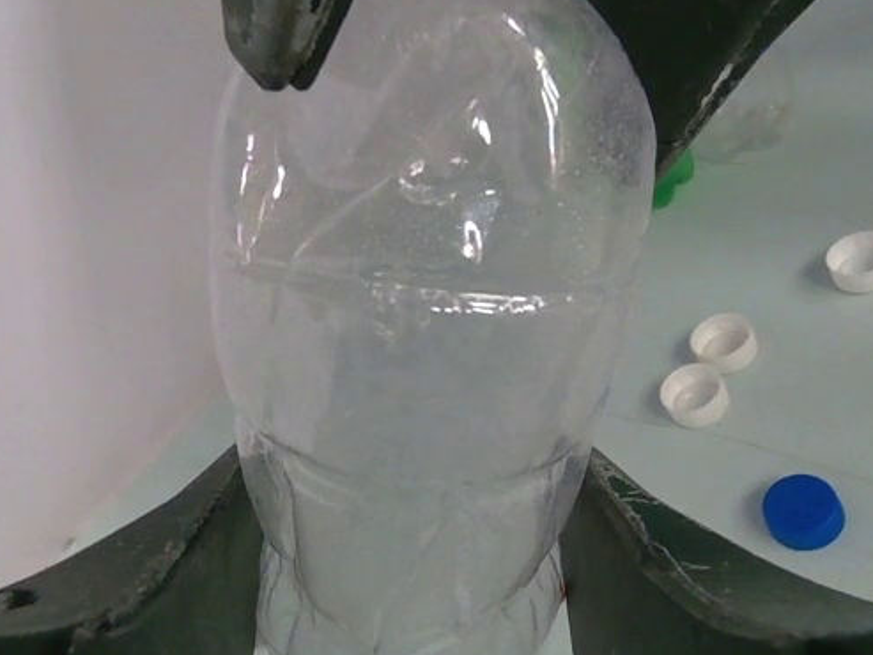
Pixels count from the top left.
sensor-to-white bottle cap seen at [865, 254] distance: 381mm
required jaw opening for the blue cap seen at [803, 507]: 30mm
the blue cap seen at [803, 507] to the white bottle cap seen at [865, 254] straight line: 150mm
